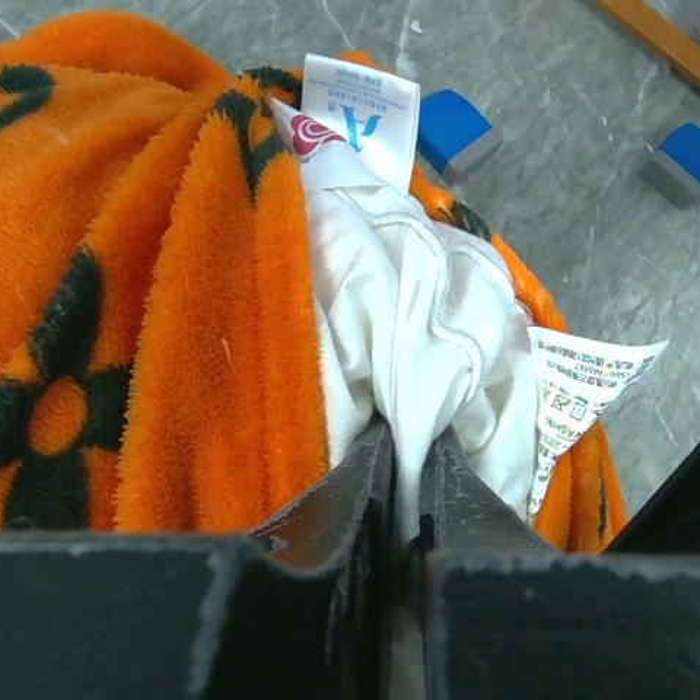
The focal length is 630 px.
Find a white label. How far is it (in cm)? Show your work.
Position in the image: (360, 101)
Edge pixels: (303, 110), (416, 136)
Span in the image = sqrt((416 - 303)^2 + (136 - 110)^2) = 116 px
Physical span: about 3.3 cm
Distance from the camera = focal length * physical span / span in the image = 630 * 3.3 / 116 = 17.9 cm
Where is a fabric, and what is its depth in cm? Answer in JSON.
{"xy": [78, 350], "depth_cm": 13.8}
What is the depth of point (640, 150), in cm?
45.9
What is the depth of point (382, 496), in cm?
9.4
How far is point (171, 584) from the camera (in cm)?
3.3
